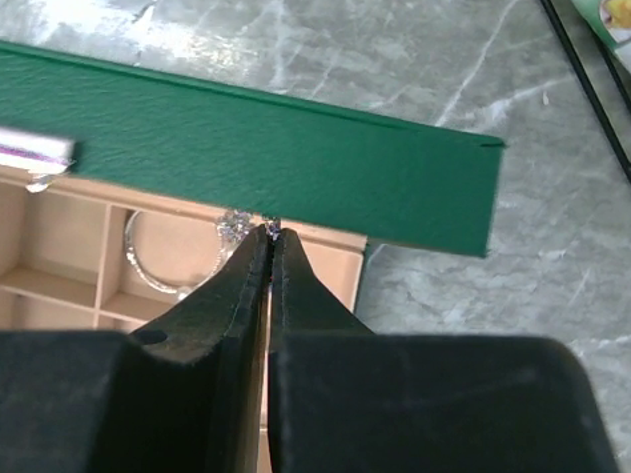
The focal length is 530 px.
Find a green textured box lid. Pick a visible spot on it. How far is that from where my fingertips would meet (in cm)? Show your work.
Where the fingertips would meet: pixel (272, 242), depth ≈ 14.9 cm
Green textured box lid: pixel (404, 183), depth ≈ 12.3 cm
Ahead = object depth − fingertip depth = 12.3 − 14.9 = -2.6 cm
Right of the fingertips ≈ 3.2 cm
Down from the fingertips ≈ -1.7 cm
Straight-line distance = √(ahead² + right² + down²) = √((-2.6)² + 3.2² + (-1.7)²) = 4.5 cm
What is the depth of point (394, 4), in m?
0.326
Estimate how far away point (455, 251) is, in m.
0.121
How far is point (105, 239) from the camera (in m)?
0.325
